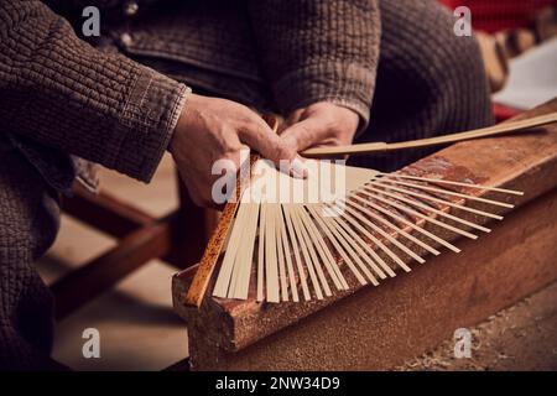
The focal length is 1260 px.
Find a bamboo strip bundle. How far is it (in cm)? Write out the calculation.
Position in the image: (339, 229)
Opposite edges: (225, 251), (520, 192)
Size in the image = sqrt((520 - 225)**2 + (251 - 192)**2) = 301 px
Physical size ~ 30.0 cm
Distance from the camera = focal length * physical size / size in the image = 1260 * 30.0 / 301 = 125.6 cm
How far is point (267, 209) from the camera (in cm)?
127.2
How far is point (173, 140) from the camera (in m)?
1.352
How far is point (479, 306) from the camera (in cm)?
147.1
